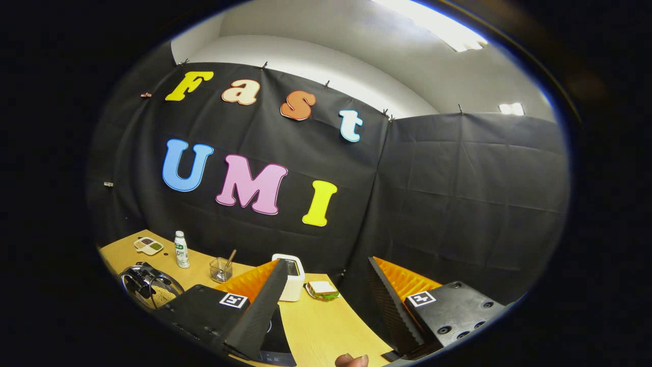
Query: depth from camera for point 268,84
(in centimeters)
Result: 89.0 centimeters, roughly.
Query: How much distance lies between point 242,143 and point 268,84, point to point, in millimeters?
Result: Approximately 530 millimeters.
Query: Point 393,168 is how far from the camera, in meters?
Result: It's 1.115 meters away.
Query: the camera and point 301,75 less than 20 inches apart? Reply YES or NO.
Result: NO
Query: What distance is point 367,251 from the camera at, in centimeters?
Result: About 104.0 centimeters from the camera.
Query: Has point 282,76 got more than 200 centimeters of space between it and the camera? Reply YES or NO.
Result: NO
